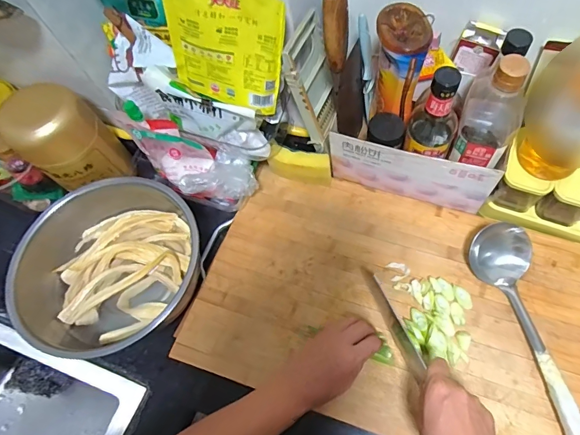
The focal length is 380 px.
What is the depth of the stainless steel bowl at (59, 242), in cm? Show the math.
Opposite edges: (7, 268), (199, 267)
True span ≈ 27.4 cm
Apparent span = √((199 - 7)² + (268 - 267)²) = 192 px
Depth = focal length × true span / apparent span = 380 × 27.4 / 192 = 54.2 cm
